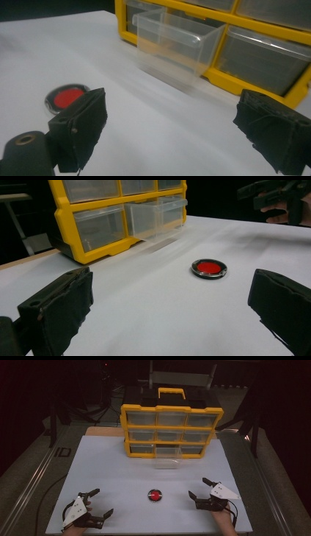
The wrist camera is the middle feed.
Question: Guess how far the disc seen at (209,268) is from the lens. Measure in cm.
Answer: 28.2 centimeters.

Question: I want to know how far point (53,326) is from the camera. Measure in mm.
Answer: 61 millimeters.

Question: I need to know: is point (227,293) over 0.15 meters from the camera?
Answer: Yes.

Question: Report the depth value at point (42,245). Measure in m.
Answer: 1.501 meters.

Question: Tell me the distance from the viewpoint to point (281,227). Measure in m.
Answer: 0.478 meters.

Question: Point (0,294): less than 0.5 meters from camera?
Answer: Yes.

